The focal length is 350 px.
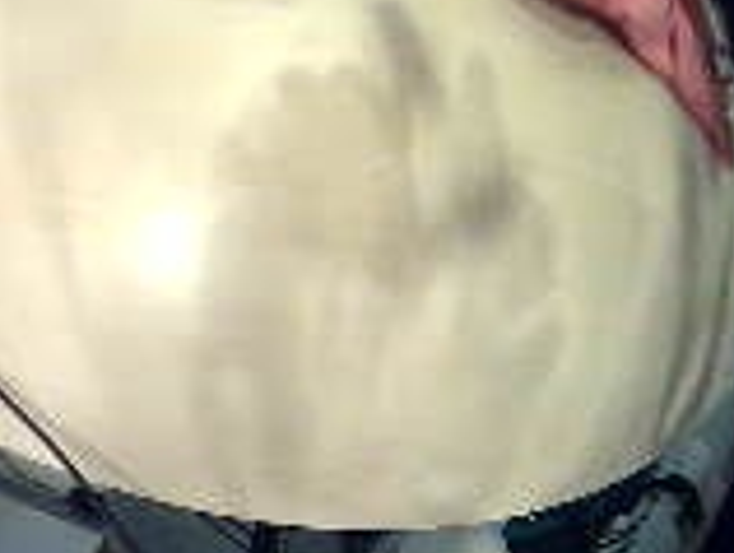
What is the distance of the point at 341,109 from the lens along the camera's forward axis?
6.49 inches

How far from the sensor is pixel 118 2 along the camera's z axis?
0.12 m

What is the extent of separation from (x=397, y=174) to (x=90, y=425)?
249mm

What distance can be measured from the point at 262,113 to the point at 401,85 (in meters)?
0.07

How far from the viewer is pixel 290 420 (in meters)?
0.20

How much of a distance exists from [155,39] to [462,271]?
0.655ft

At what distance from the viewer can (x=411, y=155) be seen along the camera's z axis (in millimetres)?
179

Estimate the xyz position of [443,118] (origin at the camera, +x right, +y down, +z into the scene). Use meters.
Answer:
(0.044, -0.074, 0.179)

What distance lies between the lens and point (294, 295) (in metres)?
0.18

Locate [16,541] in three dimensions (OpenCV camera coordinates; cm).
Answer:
(-115.1, 118.3, 70.7)

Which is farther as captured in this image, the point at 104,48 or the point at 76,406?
the point at 76,406

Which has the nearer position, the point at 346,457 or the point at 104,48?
the point at 104,48

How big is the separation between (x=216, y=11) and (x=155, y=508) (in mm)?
599

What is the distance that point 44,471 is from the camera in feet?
2.94

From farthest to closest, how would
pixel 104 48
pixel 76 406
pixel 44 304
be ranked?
pixel 76 406
pixel 44 304
pixel 104 48

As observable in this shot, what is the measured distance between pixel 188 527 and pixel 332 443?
406 mm

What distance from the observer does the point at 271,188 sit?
6.54 inches

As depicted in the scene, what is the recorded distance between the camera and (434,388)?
218 millimetres

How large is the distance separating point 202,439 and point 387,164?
0.19m

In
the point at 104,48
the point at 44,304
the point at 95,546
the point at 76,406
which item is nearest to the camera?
the point at 104,48

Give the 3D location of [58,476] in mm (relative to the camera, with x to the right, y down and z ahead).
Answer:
(-1100, 903, 926)

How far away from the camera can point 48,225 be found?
0.452 feet
